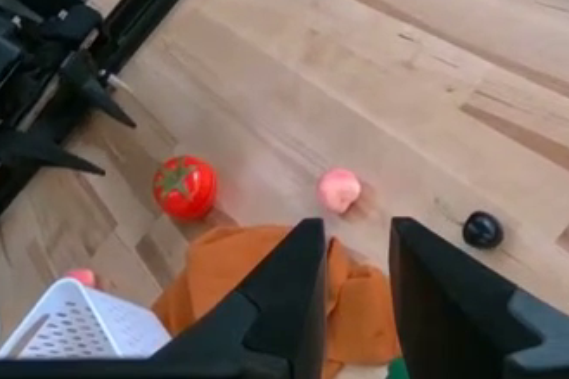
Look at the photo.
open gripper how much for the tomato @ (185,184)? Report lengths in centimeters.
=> The tomato @ (185,184): about 5.4 cm.
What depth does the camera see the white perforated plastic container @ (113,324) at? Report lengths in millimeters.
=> Close to 378 mm.
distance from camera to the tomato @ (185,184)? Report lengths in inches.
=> Somewhere near 18.5 in.
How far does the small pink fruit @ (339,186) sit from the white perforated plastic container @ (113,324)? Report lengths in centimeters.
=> Estimated: 18.5 cm.
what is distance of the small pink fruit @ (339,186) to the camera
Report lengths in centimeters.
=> I'd say 41.8 cm.
